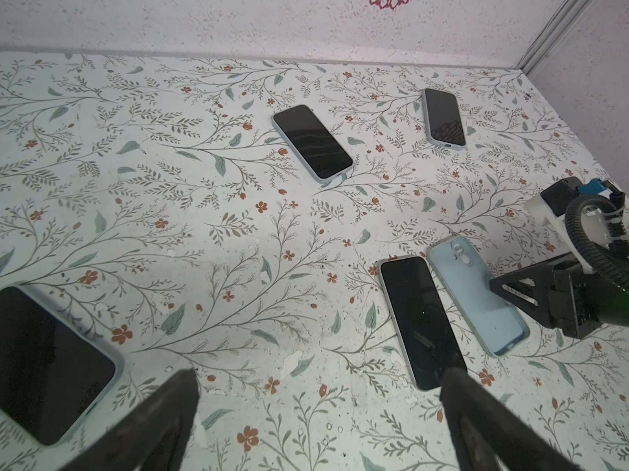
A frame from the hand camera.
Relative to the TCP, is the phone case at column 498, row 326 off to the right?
Yes.
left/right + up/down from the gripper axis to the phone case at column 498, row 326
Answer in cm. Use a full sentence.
The sideways and vertical offset from the gripper's axis to the phone case at column 498, row 326 is 24.2 centimeters right and 17.4 centimeters down.
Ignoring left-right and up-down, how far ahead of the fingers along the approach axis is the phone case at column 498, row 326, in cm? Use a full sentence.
Projected onto the approach axis, the distance from the fingertips to the phone case at column 498, row 326 comes to 19.9 centimeters.
